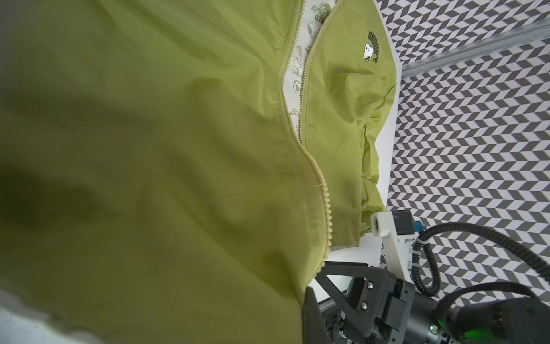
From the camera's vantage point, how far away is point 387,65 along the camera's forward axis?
428 mm

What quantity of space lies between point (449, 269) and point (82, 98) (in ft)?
2.87

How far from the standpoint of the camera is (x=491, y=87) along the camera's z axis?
1.900 feet

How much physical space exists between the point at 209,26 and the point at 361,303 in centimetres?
28.2

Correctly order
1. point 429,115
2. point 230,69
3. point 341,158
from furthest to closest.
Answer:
1. point 429,115
2. point 341,158
3. point 230,69

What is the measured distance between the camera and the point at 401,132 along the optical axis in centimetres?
75.5

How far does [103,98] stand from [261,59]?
0.15 metres

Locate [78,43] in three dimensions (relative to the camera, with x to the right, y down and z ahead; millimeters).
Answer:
(-127, -79, 116)

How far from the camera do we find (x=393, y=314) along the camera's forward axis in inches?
7.40

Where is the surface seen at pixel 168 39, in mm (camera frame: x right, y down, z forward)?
(-91, -100, 144)

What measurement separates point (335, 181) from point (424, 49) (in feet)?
2.20

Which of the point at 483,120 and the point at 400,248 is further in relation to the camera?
the point at 483,120

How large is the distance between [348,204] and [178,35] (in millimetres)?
305

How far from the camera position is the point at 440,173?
66.1 cm

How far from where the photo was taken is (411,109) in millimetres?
734

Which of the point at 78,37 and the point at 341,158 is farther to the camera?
the point at 341,158

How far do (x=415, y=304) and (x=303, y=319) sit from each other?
19.9 centimetres

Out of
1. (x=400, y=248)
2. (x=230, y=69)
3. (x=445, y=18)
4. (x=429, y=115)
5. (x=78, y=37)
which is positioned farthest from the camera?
(x=429, y=115)

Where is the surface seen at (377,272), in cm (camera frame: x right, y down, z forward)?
(9.2, 8.7, 20.3)

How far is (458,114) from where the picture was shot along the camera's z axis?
0.63m

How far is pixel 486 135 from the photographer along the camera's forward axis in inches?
22.89

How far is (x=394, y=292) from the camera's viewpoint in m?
0.20

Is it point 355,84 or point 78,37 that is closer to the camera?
point 78,37
